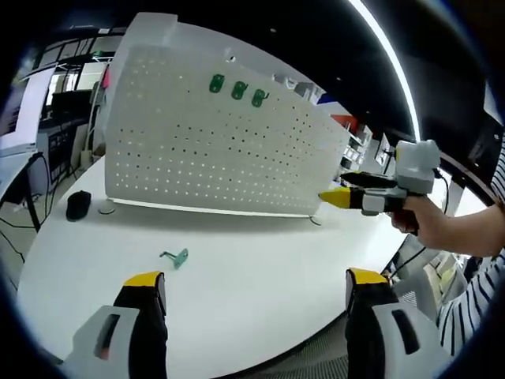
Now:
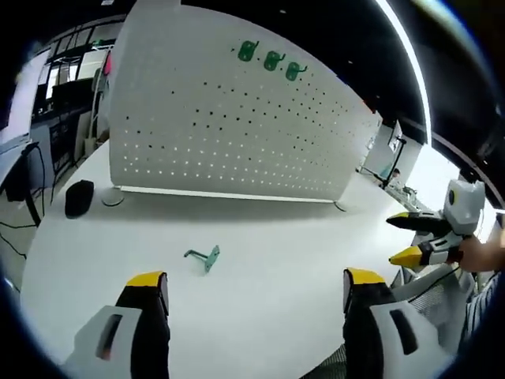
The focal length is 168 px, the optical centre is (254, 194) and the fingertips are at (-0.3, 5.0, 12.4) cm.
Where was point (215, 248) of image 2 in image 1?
[184, 251]
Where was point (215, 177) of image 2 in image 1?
[195, 194]
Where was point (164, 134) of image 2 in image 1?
[151, 156]
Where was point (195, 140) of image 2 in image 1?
[176, 163]
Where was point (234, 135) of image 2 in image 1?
[212, 158]
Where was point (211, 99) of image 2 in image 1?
[190, 127]
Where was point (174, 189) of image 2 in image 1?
[159, 204]
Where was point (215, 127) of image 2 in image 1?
[194, 151]
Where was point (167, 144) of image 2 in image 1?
[152, 165]
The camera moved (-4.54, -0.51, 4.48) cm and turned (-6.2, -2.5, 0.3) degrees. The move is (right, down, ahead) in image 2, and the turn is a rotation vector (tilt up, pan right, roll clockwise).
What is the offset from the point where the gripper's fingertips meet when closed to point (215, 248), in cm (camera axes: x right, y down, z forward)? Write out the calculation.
In image 1: (184, 251)
Lens distortion: too large to triangulate
Estimated depth ≈ 22.5 cm
Right of the camera ≈ -5.4 cm
Down from the camera ≈ 7.7 cm
Offset = (right, down, depth) - fingertips = (-5.4, 7.7, 22.5) - (-0.3, 5.0, 12.4) = (-5.1, 2.7, 10.1) cm
Between the fingers? no
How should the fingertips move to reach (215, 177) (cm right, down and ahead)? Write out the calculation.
In image 1: (195, 194)
Lens distortion: too large to triangulate
Estimated depth ≈ 34.9 cm
Right of the camera ≈ -8.1 cm
Down from the camera ≈ -3.7 cm
Offset = (right, down, depth) - fingertips = (-8.1, -3.7, 34.9) - (-0.3, 5.0, 12.4) = (-7.8, -8.7, 22.5) cm
Between the fingers? no
